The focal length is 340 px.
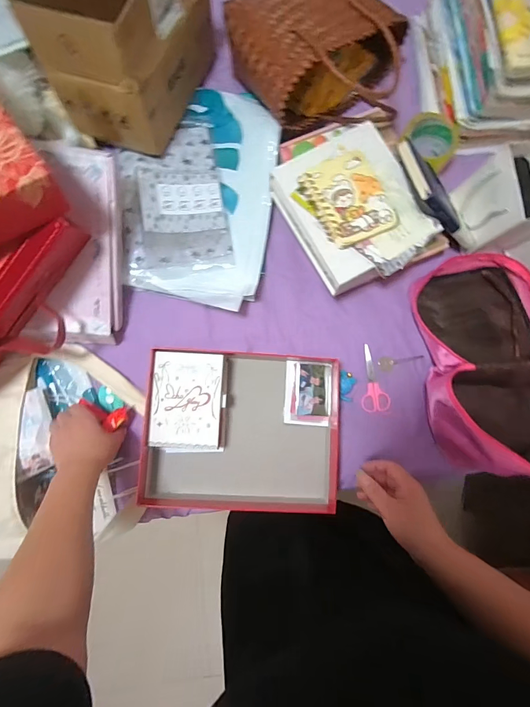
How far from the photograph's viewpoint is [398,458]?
578mm

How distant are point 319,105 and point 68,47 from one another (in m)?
0.411

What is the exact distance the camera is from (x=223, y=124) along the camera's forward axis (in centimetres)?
61.6

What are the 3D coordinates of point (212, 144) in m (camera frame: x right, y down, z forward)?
(-0.095, -0.381, 0.616)

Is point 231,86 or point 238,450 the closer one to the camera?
point 238,450

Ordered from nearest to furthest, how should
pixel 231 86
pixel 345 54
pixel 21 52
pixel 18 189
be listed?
pixel 18 189
pixel 21 52
pixel 345 54
pixel 231 86

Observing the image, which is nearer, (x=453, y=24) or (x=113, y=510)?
(x=113, y=510)

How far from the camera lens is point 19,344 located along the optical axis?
51.6 centimetres

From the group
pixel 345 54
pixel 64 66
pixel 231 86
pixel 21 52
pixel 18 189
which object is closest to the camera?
pixel 18 189

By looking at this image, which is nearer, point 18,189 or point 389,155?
point 18,189

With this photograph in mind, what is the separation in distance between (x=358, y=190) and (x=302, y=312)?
0.210 meters

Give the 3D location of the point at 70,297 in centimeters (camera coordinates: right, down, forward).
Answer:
(-29.8, -8.6, 51.9)

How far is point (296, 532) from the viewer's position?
0.514 metres

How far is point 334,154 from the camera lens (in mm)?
527

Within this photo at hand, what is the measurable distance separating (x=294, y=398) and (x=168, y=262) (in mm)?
318

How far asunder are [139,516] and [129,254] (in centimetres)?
43.6

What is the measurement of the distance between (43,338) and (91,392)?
0.112 m

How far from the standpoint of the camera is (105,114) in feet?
1.710

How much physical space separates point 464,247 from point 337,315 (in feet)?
0.833

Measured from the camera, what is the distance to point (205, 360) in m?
0.529

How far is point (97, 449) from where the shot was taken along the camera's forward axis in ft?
1.495

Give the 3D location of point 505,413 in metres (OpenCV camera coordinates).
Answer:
(0.439, 0.110, 0.615)

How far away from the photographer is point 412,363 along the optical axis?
0.594 metres
